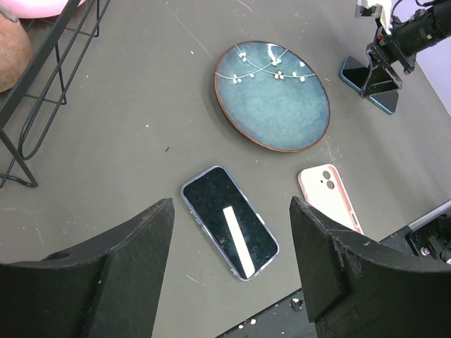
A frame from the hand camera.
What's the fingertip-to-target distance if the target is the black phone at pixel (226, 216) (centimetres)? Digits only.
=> 22.2
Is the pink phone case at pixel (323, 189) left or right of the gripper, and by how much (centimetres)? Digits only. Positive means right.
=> 15.0
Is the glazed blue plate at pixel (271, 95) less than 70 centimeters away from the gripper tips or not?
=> Yes
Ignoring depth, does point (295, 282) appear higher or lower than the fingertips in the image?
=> Lower
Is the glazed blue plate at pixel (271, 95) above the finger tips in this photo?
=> Yes
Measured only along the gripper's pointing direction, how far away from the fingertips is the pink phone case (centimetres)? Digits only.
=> 18.3
